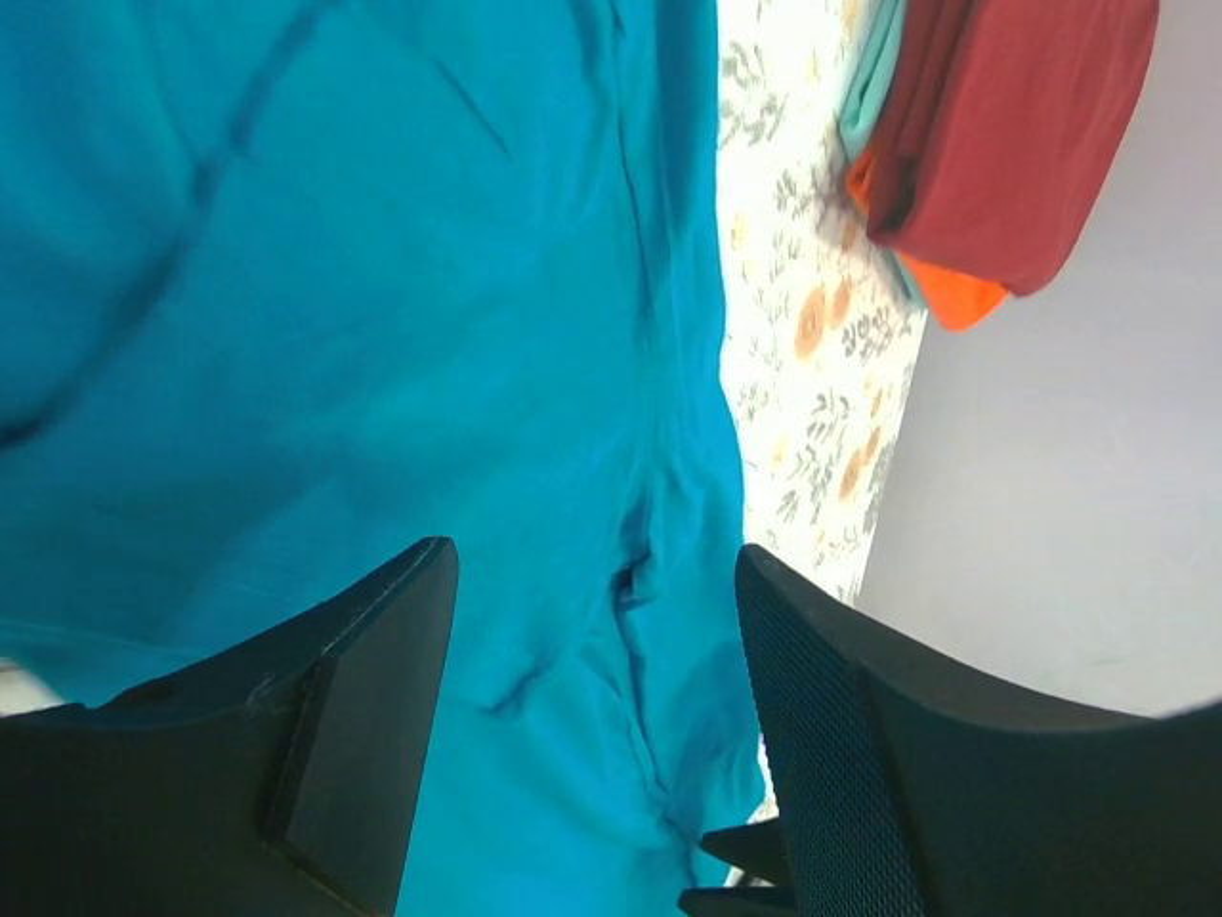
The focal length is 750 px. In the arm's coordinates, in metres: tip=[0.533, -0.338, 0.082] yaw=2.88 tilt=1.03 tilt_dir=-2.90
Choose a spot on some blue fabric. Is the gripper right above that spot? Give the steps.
Blue fabric: at (363, 276)
Spot straight below the gripper: (406, 486)
Error right in the image ≈ -0.005 m
Error up in the image ≈ 0.050 m
Image right, in the arm's axes = (cos(yaw), sin(yaw)) = (cos(2.88), sin(2.88)) = (-0.966, 0.259)
Image up, in the arm's axes = (-sin(yaw), cos(yaw)) = (-0.259, -0.966)
Move = error right · image right + error up · image up = -0.005 · (-0.966, 0.259) + 0.050 · (-0.259, -0.966) = (-0.008, -0.050) m
Goal = tip + move = (0.533, -0.338) + (-0.008, -0.050) = (0.525, -0.388) m
Length of the move = √((-0.008)² + (-0.050)²) = 0.051 m
Lined up (within 0.02 m)? 0.051 ≥ 0.02, so no
